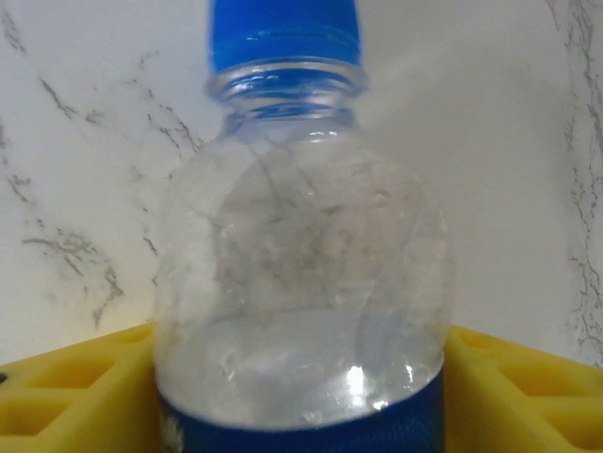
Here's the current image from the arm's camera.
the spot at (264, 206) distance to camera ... 8.3 cm
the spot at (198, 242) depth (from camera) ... 8.4 cm
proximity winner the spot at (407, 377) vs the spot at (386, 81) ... the spot at (407, 377)
